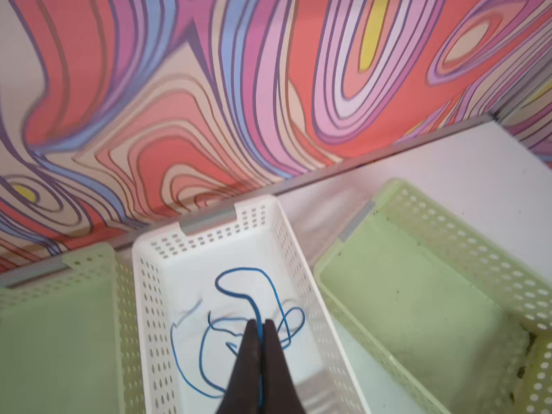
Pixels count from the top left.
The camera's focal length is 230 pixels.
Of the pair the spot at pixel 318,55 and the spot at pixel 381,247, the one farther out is the spot at pixel 381,247.
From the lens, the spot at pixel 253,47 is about 25.7cm away.
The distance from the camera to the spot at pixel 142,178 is 32.9cm.
